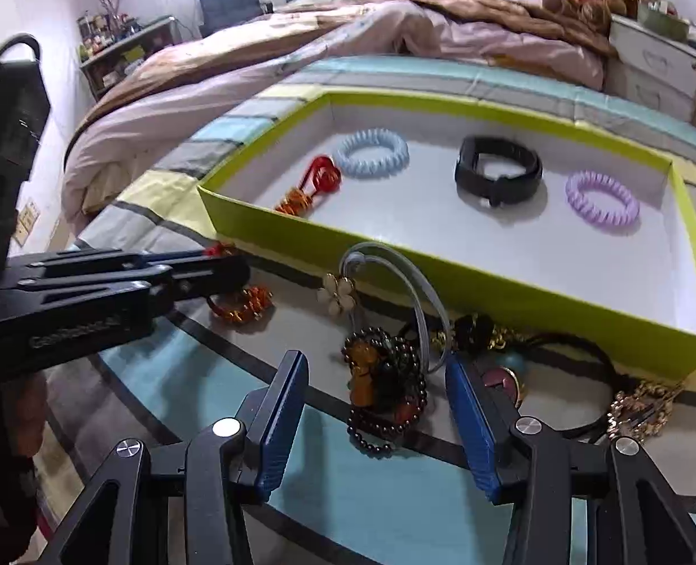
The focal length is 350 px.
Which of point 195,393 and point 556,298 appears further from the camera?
point 195,393

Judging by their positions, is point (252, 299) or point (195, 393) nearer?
point (195, 393)

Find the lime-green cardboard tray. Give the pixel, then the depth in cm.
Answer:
(490, 290), 12.4 cm

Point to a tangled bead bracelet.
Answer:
(387, 401)

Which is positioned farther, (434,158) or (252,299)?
(434,158)

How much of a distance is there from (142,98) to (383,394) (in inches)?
33.00

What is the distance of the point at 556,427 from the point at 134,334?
158mm

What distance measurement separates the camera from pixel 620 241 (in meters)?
0.153

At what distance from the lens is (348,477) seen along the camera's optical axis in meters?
0.112

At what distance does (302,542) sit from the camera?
97 mm

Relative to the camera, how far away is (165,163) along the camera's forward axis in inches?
11.39

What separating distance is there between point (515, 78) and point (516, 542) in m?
0.432

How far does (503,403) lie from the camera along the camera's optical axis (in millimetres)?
84

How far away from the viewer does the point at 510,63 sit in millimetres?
774

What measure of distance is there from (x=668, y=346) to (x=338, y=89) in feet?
1.258

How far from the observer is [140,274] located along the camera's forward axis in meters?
0.119

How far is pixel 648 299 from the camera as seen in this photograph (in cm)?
12.8

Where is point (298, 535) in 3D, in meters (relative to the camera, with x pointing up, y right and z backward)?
(-0.090, -0.019, -0.098)

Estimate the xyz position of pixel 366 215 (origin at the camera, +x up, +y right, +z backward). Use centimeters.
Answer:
(3.8, 1.1, -19.5)
